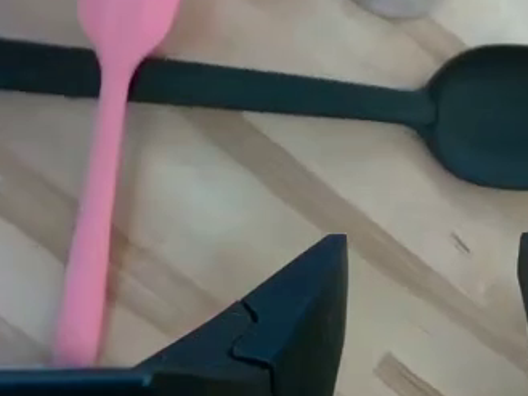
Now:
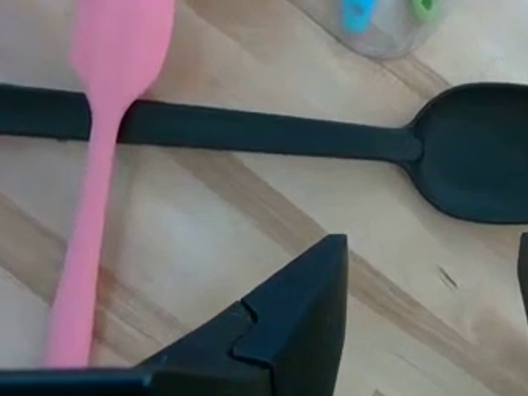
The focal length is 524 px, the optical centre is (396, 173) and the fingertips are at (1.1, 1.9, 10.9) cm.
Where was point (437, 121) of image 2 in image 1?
[453, 84]
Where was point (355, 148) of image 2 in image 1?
[368, 110]
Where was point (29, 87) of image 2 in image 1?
[36, 43]
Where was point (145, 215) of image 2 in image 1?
[157, 175]
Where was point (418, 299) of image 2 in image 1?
[429, 263]
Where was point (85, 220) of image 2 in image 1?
[96, 184]
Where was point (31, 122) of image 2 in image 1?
[39, 79]
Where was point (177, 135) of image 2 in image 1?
[188, 94]
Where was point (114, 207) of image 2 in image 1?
[126, 168]
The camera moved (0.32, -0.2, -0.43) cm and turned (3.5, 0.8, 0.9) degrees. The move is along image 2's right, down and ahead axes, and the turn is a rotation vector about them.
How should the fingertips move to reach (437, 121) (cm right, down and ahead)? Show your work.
Same point in image 1: (453, 84)
Lens distortion: small
Without the rotation = (453, 84) rotated by (-3.5, -0.8, -0.9) degrees = (444, 116)
Shift in x = 444 - 437 = 7 px, too small to triangulate
Depth ~ 26.2 cm
Right of the camera = (x - centre x) * depth / focal length = (437 - 396) * 26.2 / 524 = 2.1 cm
Down from the camera = (y - centre y) * depth / focal length = (121 - 173) * 26.2 / 524 = -2.6 cm
Offset = (right, down, depth) - fingertips = (2.1, -2.6, 26.2) - (1.1, 1.9, 10.9) = (1.0, -4.5, 15.3) cm
Between the fingers? no
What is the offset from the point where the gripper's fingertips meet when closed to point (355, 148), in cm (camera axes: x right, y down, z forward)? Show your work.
Same point in image 1: (368, 110)
Lens distortion: small
Without the rotation = (368, 110) rotated by (-3.5, -0.8, -0.9) degrees = (360, 143)
Shift in x = 360 - 355 = 5 px, too small to triangulate
Depth ~ 24.9 cm
Right of the camera = (x - centre x) * depth / focal length = (355 - 396) * 24.9 / 524 = -1.9 cm
Down from the camera = (y - centre y) * depth / focal length = (148 - 173) * 24.9 / 524 = -1.2 cm
Offset = (right, down, depth) - fingertips = (-1.9, -1.2, 24.9) - (1.1, 1.9, 10.9) = (-3.0, -3.1, 14.0) cm
Between the fingers? no
